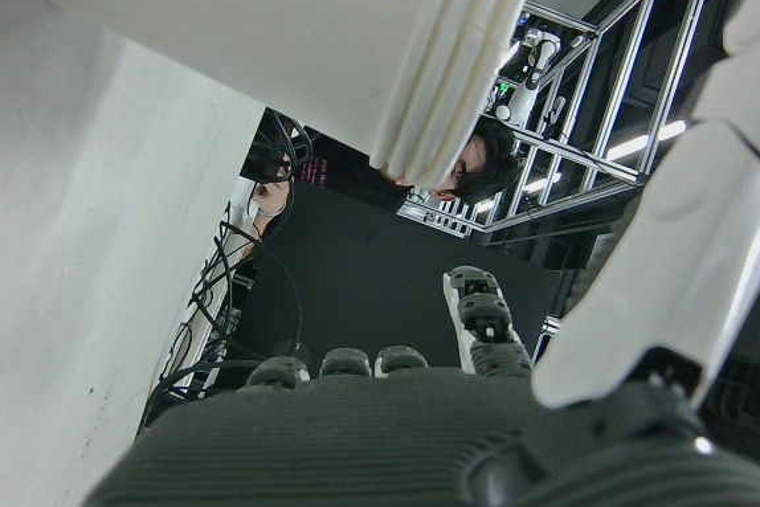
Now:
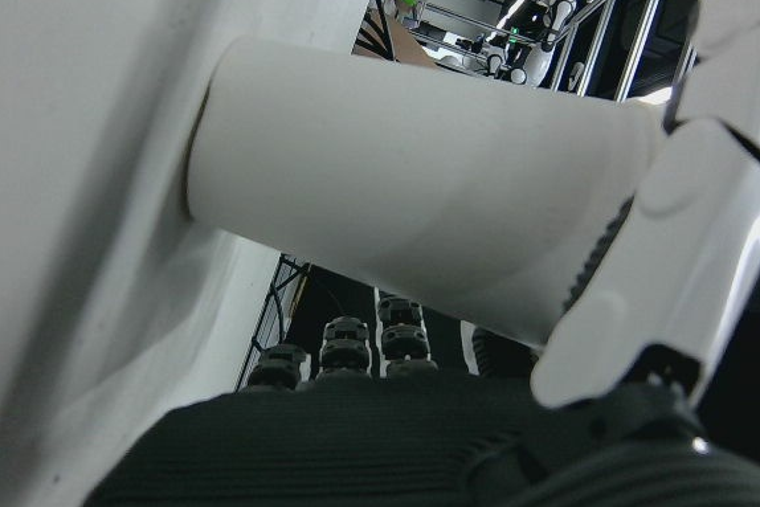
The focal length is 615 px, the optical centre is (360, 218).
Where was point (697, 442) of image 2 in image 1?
on the gripper
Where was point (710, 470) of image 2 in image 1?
on the gripper
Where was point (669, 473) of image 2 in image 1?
on the gripper
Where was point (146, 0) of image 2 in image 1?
out of view
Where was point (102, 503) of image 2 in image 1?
on the gripper
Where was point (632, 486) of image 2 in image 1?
on the gripper
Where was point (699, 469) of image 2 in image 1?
on the gripper
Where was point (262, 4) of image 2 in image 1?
out of view
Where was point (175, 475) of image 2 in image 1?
on the gripper
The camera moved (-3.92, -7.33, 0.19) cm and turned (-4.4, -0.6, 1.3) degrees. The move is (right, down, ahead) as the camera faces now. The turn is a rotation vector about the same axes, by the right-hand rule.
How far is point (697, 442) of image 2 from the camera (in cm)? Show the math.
Same point in image 1: it moves with the camera, so can't triangulate
Depth by eye ~ 6.9 cm
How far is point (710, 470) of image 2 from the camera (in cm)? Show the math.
Same point in image 1: it moves with the camera, so can't triangulate
Depth by eye ~ 6.6 cm
